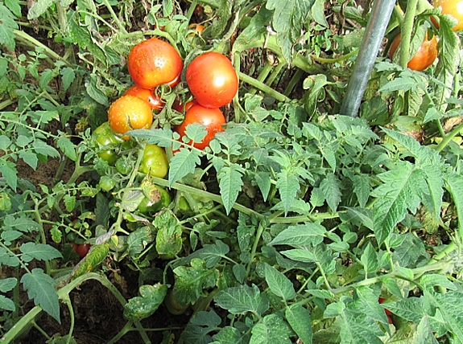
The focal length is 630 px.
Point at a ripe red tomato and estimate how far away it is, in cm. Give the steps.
Pixel: (212, 79)
Opposite edges: (202, 54), (221, 105)
Apparent size = sqrt((221 - 202)^2 + (105 - 54)^2) = 54 px
Real size ≈ 7.0 cm
Depth = focal length * real size / apparent size = 630 * 7.0 / 54 = 81.7 cm
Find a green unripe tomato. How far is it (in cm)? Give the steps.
Pixel: (107, 142)
Opposite edges: (102, 124), (112, 164)
Apparent size = sqrt((112 - 102)^2 + (164 - 124)^2) = 41 px
Real size ≈ 5.5 cm
Depth = focal length * real size / apparent size = 630 * 5.5 / 41 = 84.5 cm
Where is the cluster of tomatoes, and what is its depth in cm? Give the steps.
Pixel: (148, 101)
Opposite edges: (98, 153), (225, 56)
Apparent size = sqrt((225 - 98)^2 + (153 - 56)^2) = 160 px
Real size ≈ 20.6 cm
Depth = focal length * real size / apparent size = 630 * 20.6 / 160 = 81.1 cm
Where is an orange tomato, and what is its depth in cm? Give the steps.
Pixel: (420, 55)
Opposite edges: (389, 50), (436, 55)
Apparent size = sqrt((436 - 389)^2 + (55 - 50)^2) = 47 px
Real size ≈ 6.1 cm
Depth = focal length * real size / apparent size = 630 * 6.1 / 47 = 81.8 cm
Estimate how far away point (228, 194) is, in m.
0.646
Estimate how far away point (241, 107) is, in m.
0.855
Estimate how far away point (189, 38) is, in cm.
86.7
